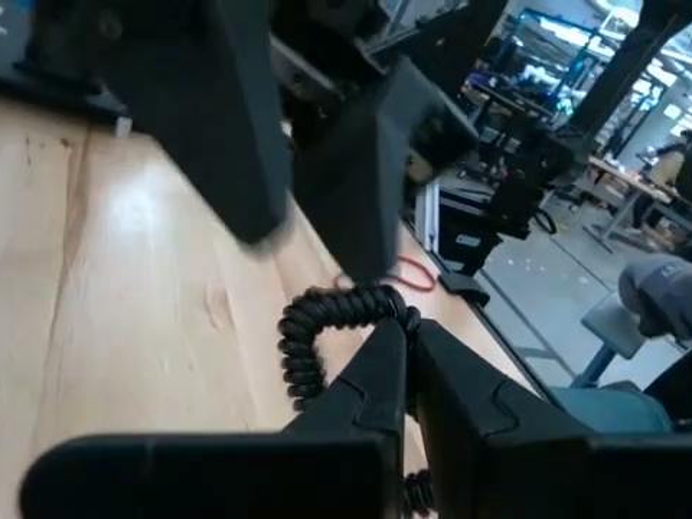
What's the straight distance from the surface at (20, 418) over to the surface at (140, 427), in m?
That's roughly 0.044 metres.

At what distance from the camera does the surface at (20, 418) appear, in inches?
I'd estimate 7.4 inches.

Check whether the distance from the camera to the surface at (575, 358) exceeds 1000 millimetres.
Yes

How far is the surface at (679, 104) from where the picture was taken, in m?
Looks like 3.545 metres.

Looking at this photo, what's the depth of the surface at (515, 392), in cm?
Roughly 6.8 centimetres from the viewpoint.

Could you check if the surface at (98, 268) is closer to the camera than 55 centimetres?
Yes

